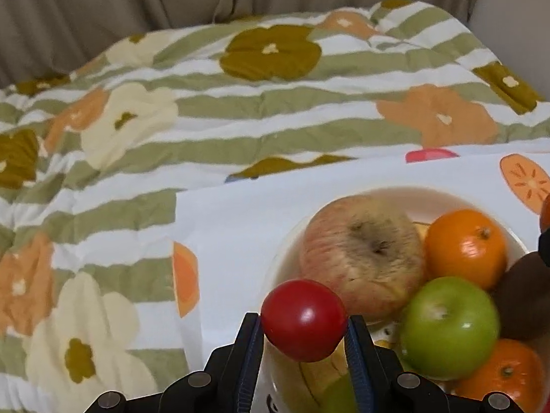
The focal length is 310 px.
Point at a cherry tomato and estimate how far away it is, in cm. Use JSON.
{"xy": [304, 320], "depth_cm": 10.5}
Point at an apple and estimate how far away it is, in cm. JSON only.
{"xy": [362, 264], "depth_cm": 14.2}
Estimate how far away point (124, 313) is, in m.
0.395
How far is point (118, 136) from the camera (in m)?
0.554
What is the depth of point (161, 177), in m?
0.510
